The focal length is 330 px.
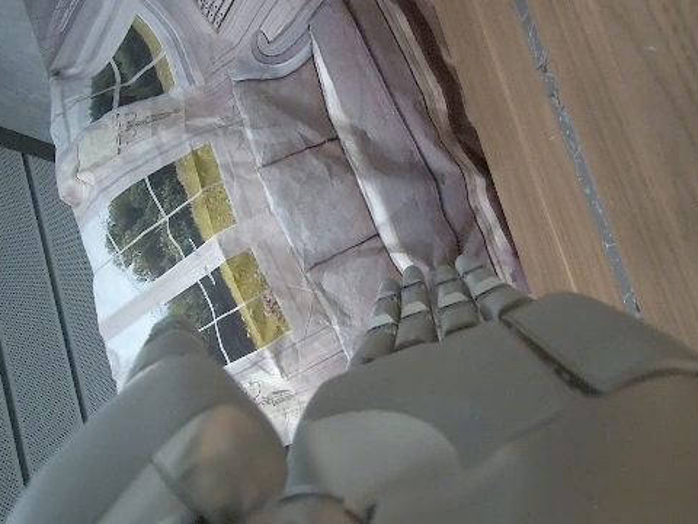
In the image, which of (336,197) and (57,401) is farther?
(57,401)

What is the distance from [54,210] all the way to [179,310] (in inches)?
46.69

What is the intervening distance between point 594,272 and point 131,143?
2.428 feet

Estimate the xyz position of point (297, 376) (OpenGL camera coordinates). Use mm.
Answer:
(-88, -186, -585)

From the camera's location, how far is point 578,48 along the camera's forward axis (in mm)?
218

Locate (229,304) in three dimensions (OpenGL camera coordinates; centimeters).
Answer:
(-20.2, -6.8, -58.1)

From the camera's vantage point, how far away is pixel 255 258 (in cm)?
56.9

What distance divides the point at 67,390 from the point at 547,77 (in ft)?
5.348

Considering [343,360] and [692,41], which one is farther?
[343,360]

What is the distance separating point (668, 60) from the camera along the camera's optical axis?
15.2 centimetres

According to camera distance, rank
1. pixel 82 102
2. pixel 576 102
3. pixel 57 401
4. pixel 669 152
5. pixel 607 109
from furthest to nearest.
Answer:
pixel 57 401
pixel 82 102
pixel 576 102
pixel 607 109
pixel 669 152

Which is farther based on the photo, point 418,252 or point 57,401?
point 57,401

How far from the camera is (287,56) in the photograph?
0.628m

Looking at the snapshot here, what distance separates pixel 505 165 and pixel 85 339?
62.28 inches

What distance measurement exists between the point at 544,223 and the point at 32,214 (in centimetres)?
171.7

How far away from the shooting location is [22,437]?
1.120 meters

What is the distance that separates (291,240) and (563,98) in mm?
432

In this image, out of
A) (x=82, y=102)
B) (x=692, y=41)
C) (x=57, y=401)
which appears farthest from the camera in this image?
(x=57, y=401)

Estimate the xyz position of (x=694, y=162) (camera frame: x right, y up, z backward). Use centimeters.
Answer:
(17.9, 4.7, -15.2)

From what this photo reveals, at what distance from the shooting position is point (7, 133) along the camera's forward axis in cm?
137.3

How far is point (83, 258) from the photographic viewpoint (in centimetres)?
144.7

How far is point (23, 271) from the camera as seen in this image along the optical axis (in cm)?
126.6

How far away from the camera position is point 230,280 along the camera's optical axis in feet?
1.865
